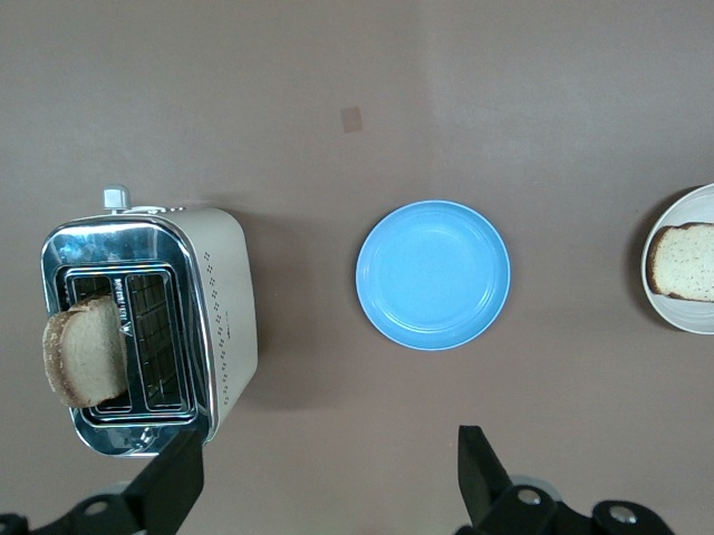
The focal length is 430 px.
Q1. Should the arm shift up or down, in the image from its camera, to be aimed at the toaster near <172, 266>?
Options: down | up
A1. up

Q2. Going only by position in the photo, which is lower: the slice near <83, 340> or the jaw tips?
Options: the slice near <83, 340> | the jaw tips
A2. the jaw tips

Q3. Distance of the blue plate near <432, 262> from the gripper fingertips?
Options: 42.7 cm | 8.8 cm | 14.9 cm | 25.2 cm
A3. 42.7 cm

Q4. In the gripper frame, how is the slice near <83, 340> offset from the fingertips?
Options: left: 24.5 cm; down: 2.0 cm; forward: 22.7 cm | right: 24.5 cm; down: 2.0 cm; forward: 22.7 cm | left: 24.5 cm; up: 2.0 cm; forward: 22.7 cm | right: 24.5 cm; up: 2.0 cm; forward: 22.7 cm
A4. left: 24.5 cm; down: 2.0 cm; forward: 22.7 cm

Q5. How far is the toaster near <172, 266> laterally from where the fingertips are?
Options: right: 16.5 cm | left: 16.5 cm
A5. left: 16.5 cm

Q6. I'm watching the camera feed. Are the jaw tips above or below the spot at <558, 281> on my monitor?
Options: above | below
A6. below

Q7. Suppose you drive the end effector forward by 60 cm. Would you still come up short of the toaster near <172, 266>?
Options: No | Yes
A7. No

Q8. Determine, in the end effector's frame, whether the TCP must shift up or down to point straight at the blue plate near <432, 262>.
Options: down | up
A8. up

